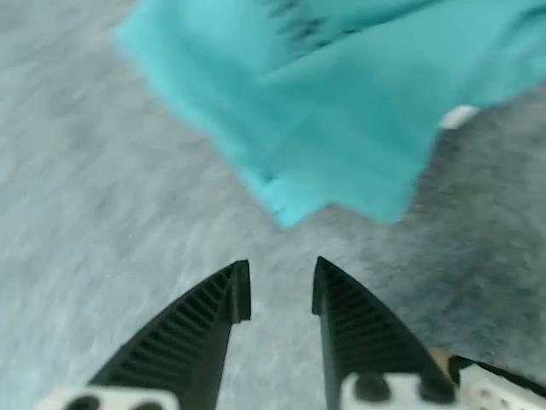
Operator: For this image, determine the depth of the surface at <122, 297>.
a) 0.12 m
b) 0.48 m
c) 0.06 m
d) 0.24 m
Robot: d) 0.24 m
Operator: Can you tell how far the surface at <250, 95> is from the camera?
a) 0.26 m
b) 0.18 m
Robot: b) 0.18 m
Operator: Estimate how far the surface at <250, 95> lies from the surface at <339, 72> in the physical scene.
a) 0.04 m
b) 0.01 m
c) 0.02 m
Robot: a) 0.04 m
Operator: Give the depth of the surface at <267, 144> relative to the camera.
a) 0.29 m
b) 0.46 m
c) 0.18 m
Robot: c) 0.18 m
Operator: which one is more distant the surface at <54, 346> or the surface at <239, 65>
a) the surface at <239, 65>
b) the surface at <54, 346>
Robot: b) the surface at <54, 346>
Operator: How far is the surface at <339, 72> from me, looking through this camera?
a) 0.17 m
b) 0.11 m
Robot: a) 0.17 m
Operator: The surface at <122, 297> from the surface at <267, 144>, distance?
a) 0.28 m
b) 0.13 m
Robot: b) 0.13 m
